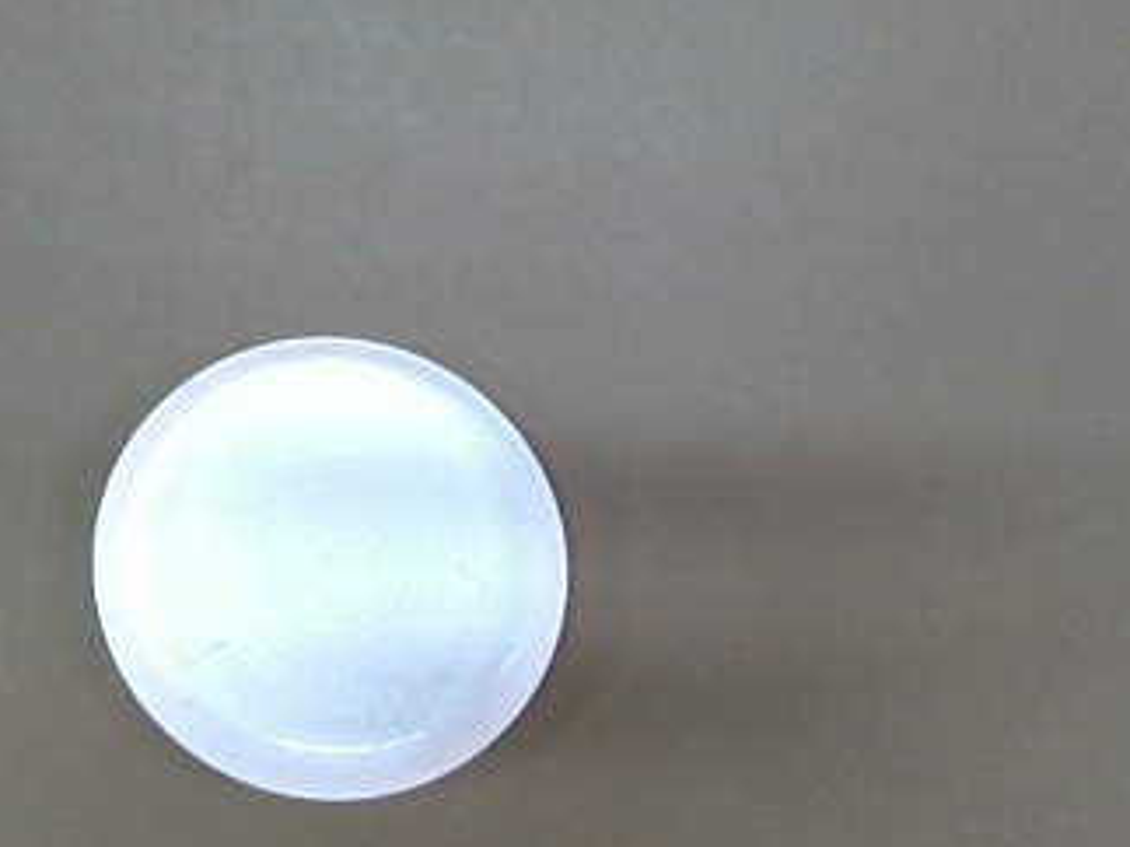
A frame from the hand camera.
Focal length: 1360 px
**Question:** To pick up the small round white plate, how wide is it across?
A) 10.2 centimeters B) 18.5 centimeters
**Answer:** B) 18.5 centimeters

